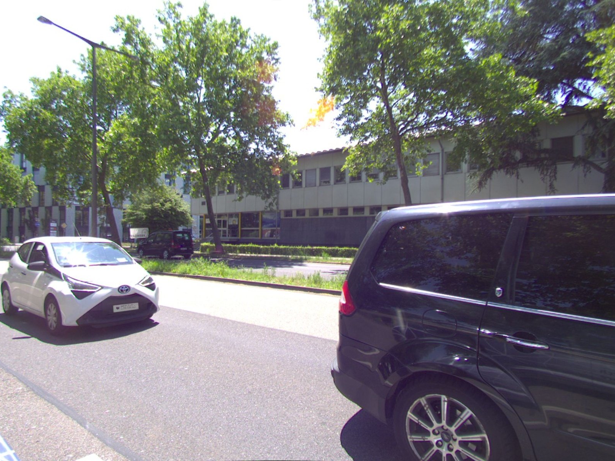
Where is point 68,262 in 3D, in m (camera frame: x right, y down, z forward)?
(-4.75, 0.61, 7.31)

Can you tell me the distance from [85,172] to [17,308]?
3799 cm

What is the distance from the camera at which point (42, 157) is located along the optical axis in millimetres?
28900

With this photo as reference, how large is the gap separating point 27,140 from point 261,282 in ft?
83.4

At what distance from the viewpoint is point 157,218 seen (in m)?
47.3

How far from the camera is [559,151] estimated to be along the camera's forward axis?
2050 centimetres

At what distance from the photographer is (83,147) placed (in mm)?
29797

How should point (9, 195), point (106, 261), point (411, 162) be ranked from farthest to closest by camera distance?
point (9, 195) > point (411, 162) > point (106, 261)

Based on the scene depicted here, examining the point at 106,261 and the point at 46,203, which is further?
the point at 46,203

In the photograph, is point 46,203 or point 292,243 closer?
point 292,243

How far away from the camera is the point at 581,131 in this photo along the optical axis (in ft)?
75.2

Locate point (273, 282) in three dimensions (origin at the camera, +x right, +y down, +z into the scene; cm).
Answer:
(-106, 155, 1164)

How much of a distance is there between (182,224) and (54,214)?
31.4 metres

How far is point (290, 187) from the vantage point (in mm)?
35346

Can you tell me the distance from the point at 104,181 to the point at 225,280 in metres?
27.2

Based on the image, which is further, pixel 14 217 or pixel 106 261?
pixel 14 217

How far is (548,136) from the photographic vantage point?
23834mm

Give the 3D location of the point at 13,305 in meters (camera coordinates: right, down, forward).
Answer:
(-5.23, 1.30, 6.47)

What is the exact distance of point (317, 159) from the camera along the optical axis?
33692 millimetres

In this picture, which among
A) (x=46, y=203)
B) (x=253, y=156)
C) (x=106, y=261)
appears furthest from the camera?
(x=46, y=203)

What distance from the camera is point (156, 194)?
131 ft

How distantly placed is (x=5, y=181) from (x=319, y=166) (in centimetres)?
4690

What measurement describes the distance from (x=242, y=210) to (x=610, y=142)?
2883cm
